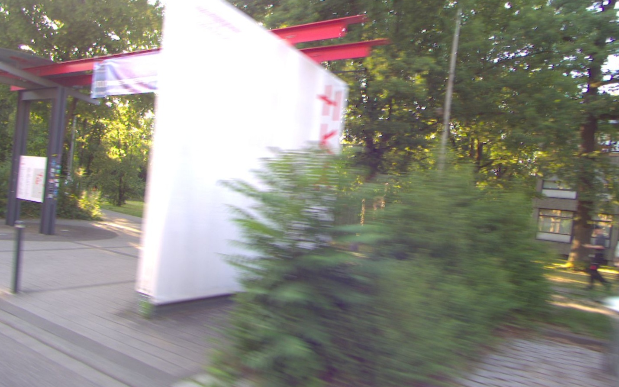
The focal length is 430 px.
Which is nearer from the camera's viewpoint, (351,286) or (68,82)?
(351,286)

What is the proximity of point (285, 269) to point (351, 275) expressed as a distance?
0.57 meters

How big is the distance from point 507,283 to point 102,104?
15.8m

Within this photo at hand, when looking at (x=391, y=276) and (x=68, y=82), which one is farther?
(x=68, y=82)

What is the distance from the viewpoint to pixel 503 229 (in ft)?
23.2

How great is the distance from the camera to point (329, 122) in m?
8.18

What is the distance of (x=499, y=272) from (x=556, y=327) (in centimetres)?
119

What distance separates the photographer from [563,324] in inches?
250

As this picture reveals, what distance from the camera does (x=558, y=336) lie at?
5796 millimetres

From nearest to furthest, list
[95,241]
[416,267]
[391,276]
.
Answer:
[391,276], [416,267], [95,241]

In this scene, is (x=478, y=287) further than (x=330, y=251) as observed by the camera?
Yes

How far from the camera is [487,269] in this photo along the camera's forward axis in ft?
19.7

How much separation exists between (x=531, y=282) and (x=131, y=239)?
35.1ft

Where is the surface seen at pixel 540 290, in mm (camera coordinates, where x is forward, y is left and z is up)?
(6333, -3537, -1428)

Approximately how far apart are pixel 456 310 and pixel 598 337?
2742 mm

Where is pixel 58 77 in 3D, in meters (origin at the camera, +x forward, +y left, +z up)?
(12.74, 7.17, 3.17)

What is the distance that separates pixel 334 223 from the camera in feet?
12.2

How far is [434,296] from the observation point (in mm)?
4567

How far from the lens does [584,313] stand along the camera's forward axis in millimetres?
6878

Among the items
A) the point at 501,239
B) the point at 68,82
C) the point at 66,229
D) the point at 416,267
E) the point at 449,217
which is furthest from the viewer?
the point at 66,229

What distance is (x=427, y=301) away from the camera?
4.54 m

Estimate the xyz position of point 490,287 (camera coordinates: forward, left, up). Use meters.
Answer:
(5.51, -2.41, -1.20)

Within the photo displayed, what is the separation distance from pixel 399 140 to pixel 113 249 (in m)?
11.9
